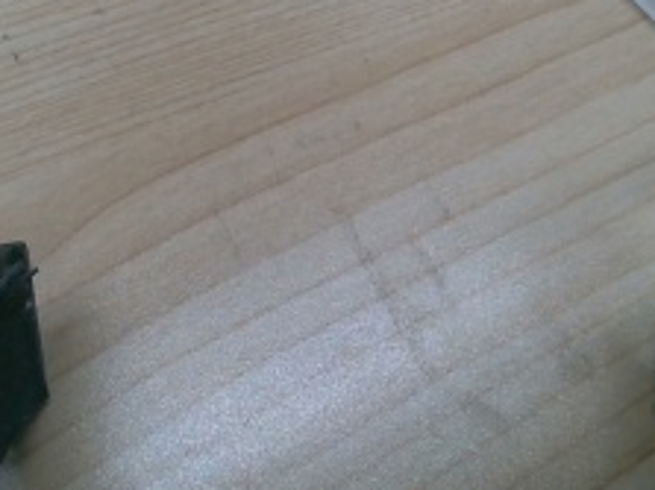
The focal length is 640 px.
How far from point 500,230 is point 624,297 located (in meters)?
0.022

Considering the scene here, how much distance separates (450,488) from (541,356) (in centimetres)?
2.5

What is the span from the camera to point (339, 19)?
0.127m

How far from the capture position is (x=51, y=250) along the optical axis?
0.103 m

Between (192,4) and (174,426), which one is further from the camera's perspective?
(192,4)

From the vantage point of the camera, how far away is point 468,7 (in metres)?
0.130

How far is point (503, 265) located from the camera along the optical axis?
106 millimetres

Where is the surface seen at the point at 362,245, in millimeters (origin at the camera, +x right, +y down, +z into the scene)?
(6, 0, 106)

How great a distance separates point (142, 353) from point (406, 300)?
0.042m

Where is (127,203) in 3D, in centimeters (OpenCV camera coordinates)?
(-3.4, -0.7, 10.7)

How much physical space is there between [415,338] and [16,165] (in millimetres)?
75

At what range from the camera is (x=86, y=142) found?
11.2 cm

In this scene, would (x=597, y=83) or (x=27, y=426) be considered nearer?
(x=27, y=426)

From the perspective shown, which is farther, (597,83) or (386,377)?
(597,83)

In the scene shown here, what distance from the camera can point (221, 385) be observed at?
3.76 inches

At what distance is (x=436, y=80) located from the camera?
0.399 ft

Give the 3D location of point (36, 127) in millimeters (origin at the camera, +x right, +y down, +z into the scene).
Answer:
(-53, -22, 113)

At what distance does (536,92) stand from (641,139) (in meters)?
0.020

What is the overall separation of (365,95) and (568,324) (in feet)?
0.175

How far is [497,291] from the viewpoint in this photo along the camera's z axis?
104 mm

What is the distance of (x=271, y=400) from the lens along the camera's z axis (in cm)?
9.5
